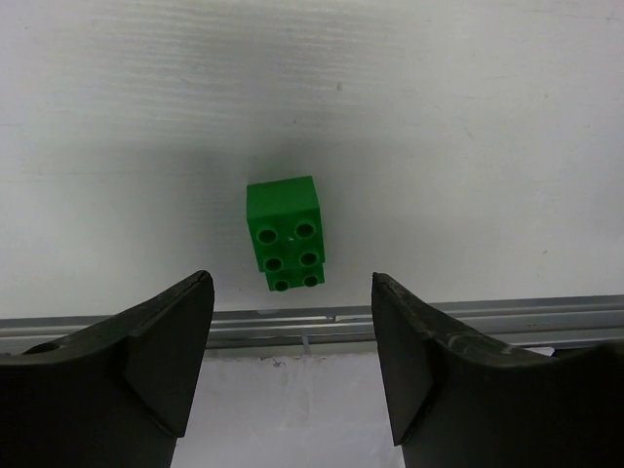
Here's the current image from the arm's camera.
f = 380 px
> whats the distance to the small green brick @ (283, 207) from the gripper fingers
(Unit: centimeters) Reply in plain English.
Straight-line range from the fingertips to the small green brick @ (283, 207): 3.4 cm.
